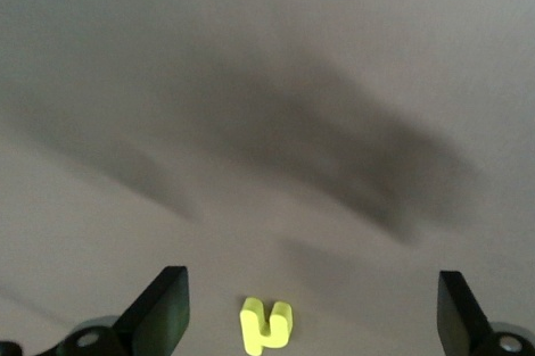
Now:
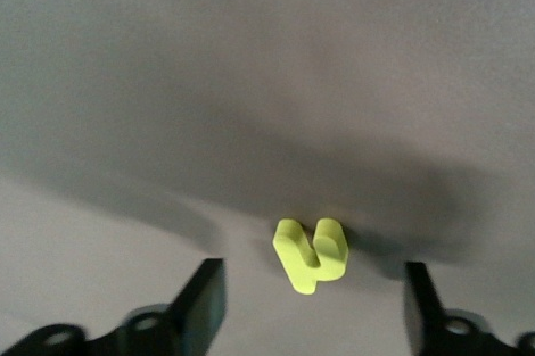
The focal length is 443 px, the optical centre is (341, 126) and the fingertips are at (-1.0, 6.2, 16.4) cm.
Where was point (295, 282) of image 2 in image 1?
[248, 345]
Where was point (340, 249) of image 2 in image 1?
[288, 325]
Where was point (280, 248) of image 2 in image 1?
[243, 317]
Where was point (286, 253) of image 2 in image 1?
[246, 321]
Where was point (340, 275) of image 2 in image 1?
[284, 344]
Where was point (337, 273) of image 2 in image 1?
[282, 342]
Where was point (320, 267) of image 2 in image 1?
[270, 336]
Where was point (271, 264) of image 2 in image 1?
[231, 327]
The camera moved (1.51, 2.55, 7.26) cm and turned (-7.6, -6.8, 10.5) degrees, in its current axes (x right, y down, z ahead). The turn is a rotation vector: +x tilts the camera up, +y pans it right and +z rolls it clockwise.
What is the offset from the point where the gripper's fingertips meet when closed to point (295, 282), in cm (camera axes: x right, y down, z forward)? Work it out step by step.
Same point in image 1: (248, 345)
Lens distortion: small
Corrected for the turn = (248, 345) rotated by (7.6, 6.8, -10.5) degrees = (338, 282)
Disparity in x = 338 - 295 = 43 px
Pixels from centre = 338 - 341 = -3 px
Depth = (focal length × move right - pixels from centre × move ahead) / disparity = (443 × 1.51 - (-3) × 7.26) / 43 = (668.93 - (-21.78)) / 43 = 690.71 / 43 = 16.1 cm
Right of the camera = (x - centre x) × depth / focal length = (295 - 341) × 16.1 / 443 = -1.7 cm
Down from the camera = (y - centre y) × depth / focal length = (282 - 126) × 16.1 / 443 = 5.7 cm
From the fingertips = (right, down, depth) - fingertips = (-1.7, 5.7, 16.1) - (-1.0, 6.2, 16.4) = (-0.7, -0.5, -0.3) cm
Is that point where the fingertips would close? yes
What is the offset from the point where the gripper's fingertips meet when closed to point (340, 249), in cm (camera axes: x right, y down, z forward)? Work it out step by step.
Same point in image 1: (288, 325)
Lens distortion: small
Corrected for the turn = (288, 325) rotated by (7.6, 6.8, -10.5) degrees = (372, 259)
Disparity in x = 372 - 340 = 32 px
Pixels from centre = 372 - 341 = 31 px
Depth = (focal length × move right - pixels from centre × move ahead) / disparity = (443 × 1.51 - 31 × 7.26) / 32 = (668.93 - 225.06) / 32 = 443.87 / 32 = 13.9 cm
Right of the camera = (x - centre x) × depth / focal length = (340 - 341) × 13.9 / 443 = 0.0 cm
Down from the camera = (y - centre y) × depth / focal length = (249 - 126) × 13.9 / 443 = 3.9 cm
From the fingertips = (right, down, depth) - fingertips = (0.0, 3.9, 13.9) - (-1.0, 6.2, 16.4) = (1.0, -2.3, -2.5) cm
Is that point where the fingertips would close? no
